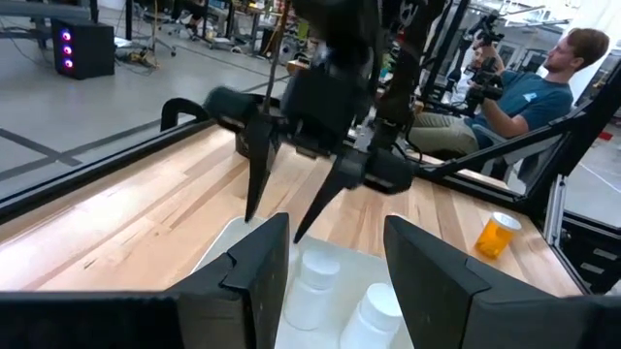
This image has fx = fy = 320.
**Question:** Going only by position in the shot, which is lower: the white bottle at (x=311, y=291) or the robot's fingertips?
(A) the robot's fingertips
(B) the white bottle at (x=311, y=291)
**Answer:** B

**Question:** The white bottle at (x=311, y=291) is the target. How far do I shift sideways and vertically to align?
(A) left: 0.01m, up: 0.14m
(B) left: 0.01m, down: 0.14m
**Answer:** B

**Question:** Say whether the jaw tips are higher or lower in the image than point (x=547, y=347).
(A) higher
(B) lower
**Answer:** A

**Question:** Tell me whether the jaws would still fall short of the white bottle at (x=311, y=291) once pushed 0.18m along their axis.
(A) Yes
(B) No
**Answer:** B

